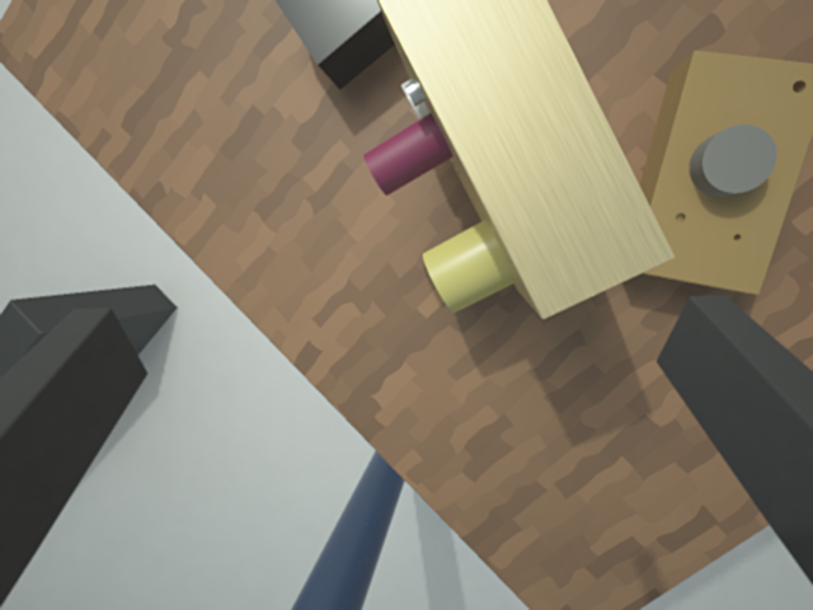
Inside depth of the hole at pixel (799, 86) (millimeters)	6 mm
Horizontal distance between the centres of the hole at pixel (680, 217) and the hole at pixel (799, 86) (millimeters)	87 mm
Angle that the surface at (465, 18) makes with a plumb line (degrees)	90 deg
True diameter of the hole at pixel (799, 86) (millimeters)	6 mm
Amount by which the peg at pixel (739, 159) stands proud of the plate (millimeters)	15 mm
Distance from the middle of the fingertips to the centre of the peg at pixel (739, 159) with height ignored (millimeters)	162 mm
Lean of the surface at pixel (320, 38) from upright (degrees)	90 deg
